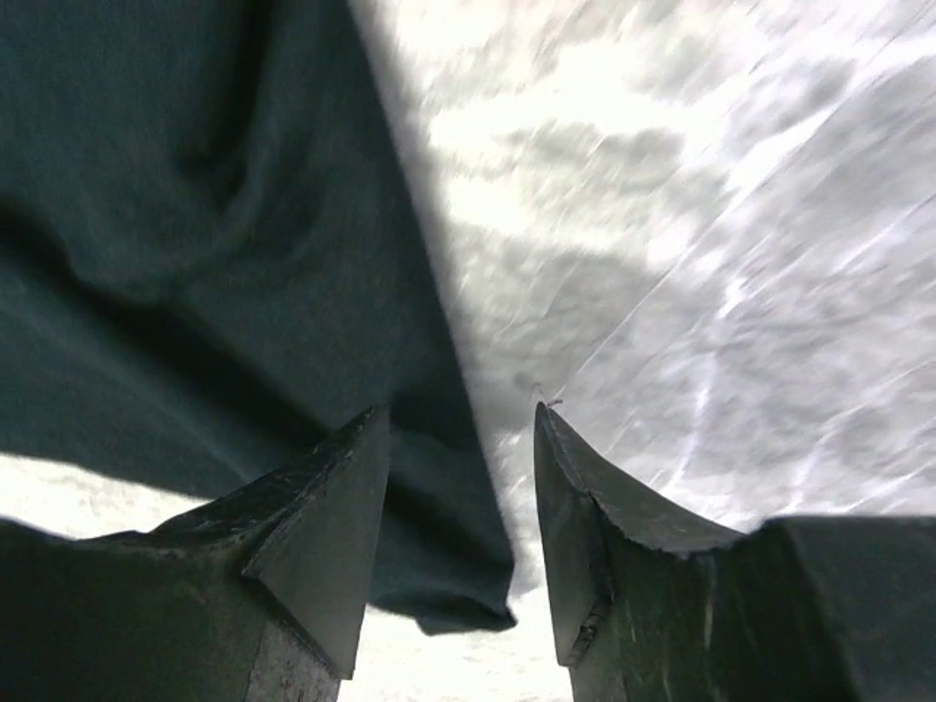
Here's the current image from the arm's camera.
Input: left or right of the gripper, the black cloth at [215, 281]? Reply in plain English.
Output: The side of the gripper that the black cloth is on is the left.
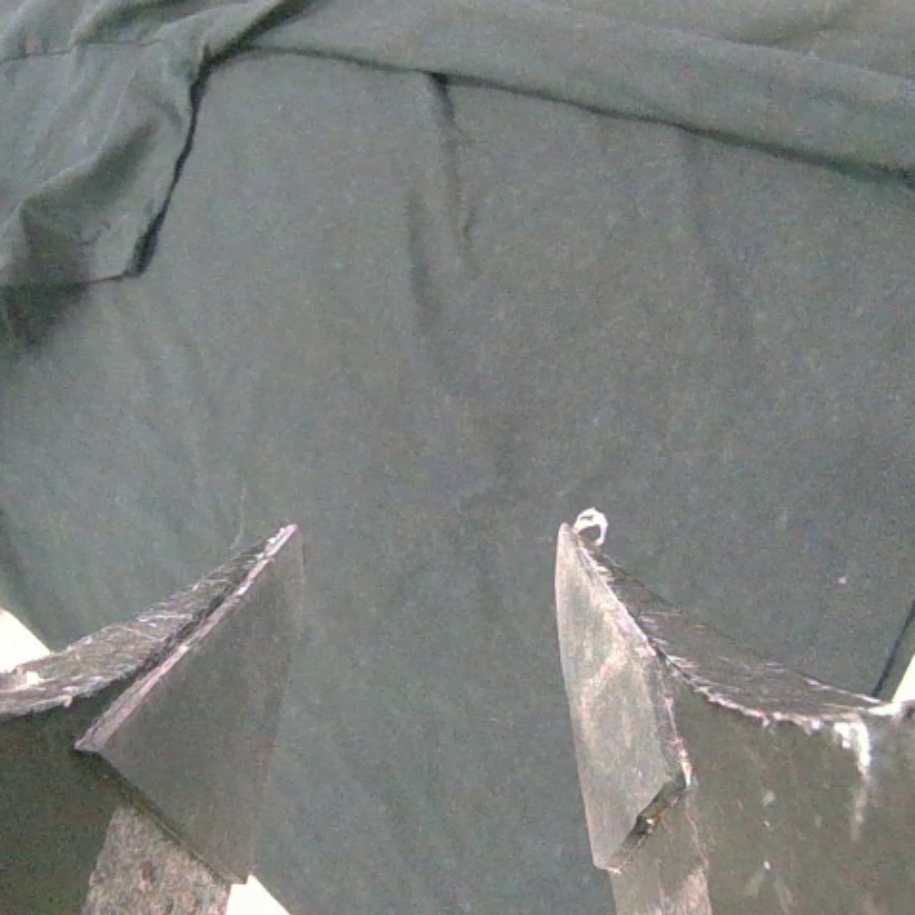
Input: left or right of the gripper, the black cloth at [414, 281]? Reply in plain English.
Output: The side of the gripper that the black cloth is on is the left.
